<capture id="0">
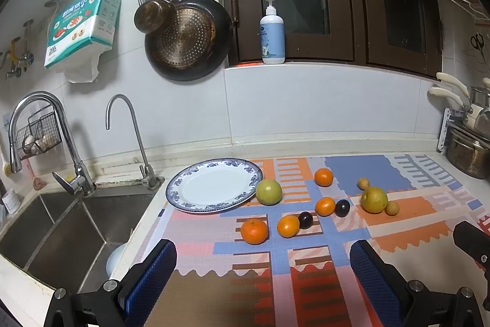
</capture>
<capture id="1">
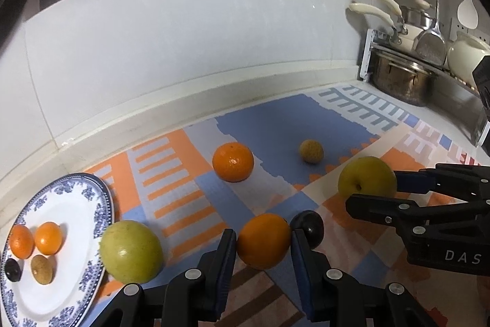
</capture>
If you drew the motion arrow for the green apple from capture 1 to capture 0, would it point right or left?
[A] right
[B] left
A
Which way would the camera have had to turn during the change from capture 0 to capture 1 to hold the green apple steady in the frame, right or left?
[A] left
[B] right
A
